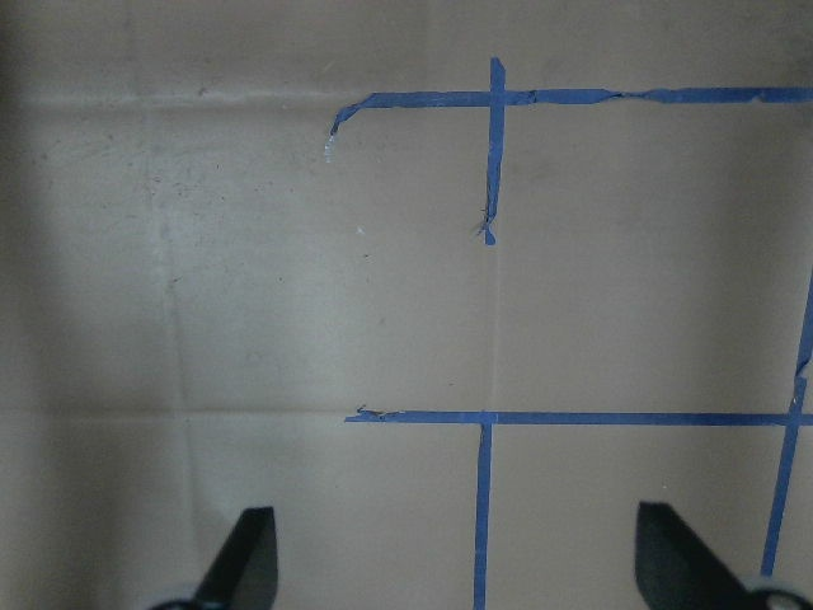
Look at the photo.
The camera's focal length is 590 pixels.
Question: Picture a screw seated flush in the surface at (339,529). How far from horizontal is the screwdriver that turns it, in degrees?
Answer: 90 deg

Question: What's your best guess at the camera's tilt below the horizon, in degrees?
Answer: 75 deg

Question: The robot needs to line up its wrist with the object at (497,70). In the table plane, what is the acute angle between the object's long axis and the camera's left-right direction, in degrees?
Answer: 88 deg

